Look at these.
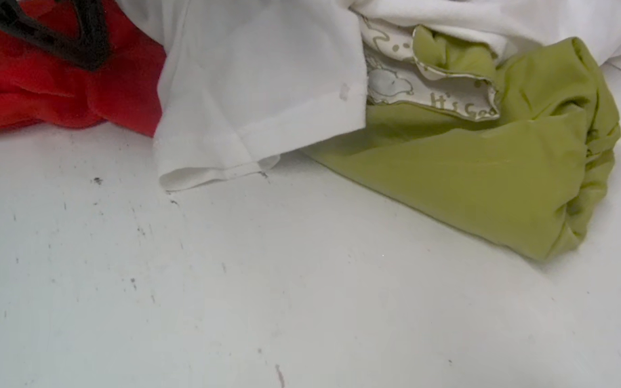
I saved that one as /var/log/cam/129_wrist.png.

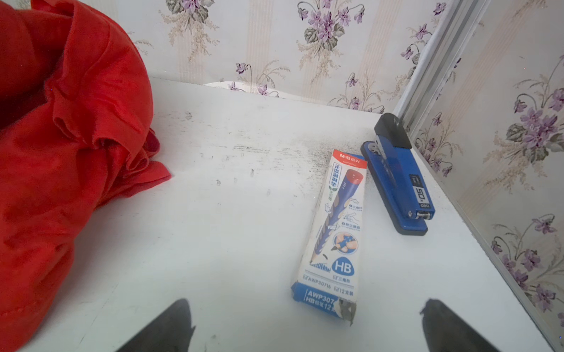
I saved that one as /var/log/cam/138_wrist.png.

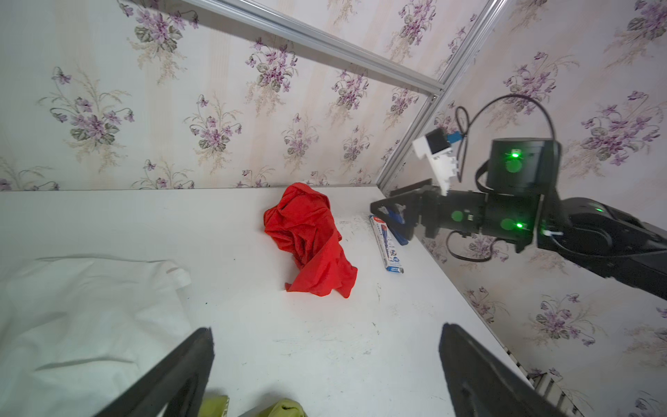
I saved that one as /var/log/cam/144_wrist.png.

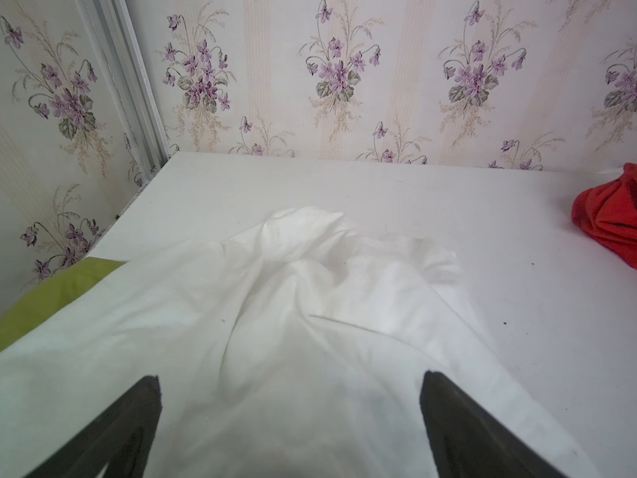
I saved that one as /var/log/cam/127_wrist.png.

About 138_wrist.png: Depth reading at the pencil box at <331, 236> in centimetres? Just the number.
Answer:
21.6
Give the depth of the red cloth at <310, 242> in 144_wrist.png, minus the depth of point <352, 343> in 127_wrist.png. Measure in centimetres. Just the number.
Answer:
35.5
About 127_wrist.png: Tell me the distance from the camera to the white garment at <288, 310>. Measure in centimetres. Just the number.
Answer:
18.2
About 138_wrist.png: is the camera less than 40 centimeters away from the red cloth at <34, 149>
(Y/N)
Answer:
Y
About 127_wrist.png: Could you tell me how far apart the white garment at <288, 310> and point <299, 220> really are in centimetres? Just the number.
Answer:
13.6
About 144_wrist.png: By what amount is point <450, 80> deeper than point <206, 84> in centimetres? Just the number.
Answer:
25.7
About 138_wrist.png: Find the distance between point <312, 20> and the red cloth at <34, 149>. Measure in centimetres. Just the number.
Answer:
38.7
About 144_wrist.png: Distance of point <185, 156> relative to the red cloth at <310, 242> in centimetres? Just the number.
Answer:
35.7
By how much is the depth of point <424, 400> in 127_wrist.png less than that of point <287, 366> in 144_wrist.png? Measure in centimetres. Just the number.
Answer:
30.3
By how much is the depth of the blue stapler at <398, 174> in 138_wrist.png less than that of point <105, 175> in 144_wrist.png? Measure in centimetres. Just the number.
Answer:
23.5
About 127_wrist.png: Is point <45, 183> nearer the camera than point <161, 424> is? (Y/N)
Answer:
N
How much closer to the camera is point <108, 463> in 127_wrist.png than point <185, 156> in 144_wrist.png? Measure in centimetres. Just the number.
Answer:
49.7
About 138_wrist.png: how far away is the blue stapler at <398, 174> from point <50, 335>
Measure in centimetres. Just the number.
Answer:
30.4
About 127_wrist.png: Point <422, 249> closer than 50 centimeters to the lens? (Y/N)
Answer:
Y
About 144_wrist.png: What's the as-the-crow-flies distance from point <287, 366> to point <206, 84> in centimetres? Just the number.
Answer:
54.3
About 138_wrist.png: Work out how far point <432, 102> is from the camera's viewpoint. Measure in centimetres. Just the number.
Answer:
44.3
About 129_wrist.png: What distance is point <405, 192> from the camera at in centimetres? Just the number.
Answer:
23.0
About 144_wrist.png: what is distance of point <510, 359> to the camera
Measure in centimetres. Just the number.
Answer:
62.1
